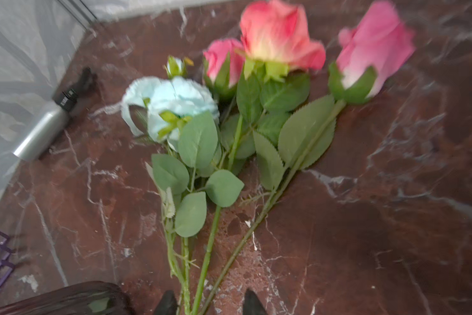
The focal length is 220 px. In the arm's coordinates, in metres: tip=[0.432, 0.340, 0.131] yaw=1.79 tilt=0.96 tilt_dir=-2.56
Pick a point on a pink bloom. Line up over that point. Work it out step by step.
Pink bloom: at (376, 44)
Spot straight below the gripper: (262, 287)
Offset right in the image ≈ 0.115 m
Offset up in the image ≈ 0.157 m
Image right, in the arm's axes = (cos(yaw), sin(yaw)) = (cos(1.79), sin(1.79)) = (-0.217, 0.976)
Image up, in the arm's axes = (-sin(yaw), cos(yaw)) = (-0.976, -0.217)
Move = offset right · image right + offset up · image up = 0.115 · (-0.217, 0.976) + 0.157 · (-0.976, -0.217) = (-0.178, 0.078) m
Target = tip + move = (0.432, 0.340) + (-0.178, 0.078) = (0.254, 0.418) m
Length of the move = √((-0.178)² + 0.078²) = 0.194 m
Already lined up (within 0.02 m)? 0.194 ≥ 0.02, so no
